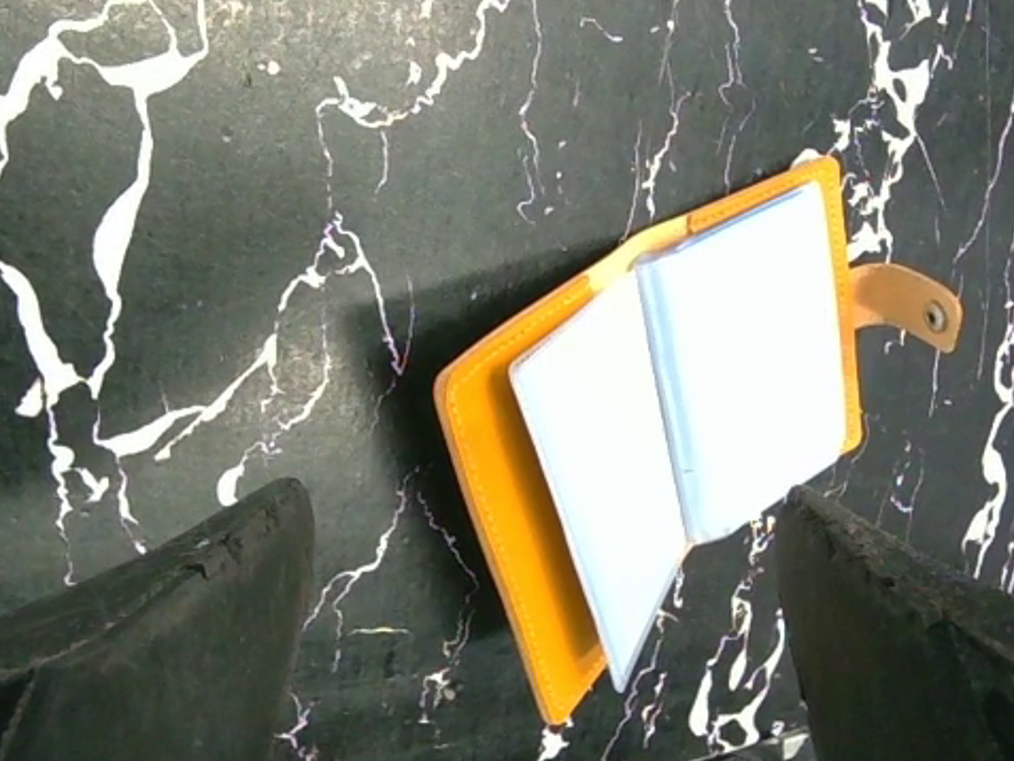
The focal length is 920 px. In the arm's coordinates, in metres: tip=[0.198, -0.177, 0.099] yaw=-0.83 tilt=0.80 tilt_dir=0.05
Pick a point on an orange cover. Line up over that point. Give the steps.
Orange cover: at (475, 398)
Spot straight below the gripper: (345, 379)
Offset right in the image ≈ 0.016 m
Offset up in the image ≈ 0.001 m
Image right, in the arm's axes = (cos(yaw), sin(yaw)) = (cos(-0.83), sin(-0.83)) = (0.675, -0.738)
Image up, in the arm's axes = (-sin(yaw), cos(yaw)) = (0.738, 0.675)
Move = offset right × image right + offset up × image up = 0.016 × (0.675, -0.738) + 0.001 × (0.738, 0.675) = (0.012, -0.011) m
New position = tip + move = (0.198, -0.177) + (0.012, -0.011) = (0.210, -0.188) m
Distance to move = √(0.012² + (-0.011)²) = 0.016 m
Lined up before moving (within 0.02 m)? 0.016 < 0.02, so yes
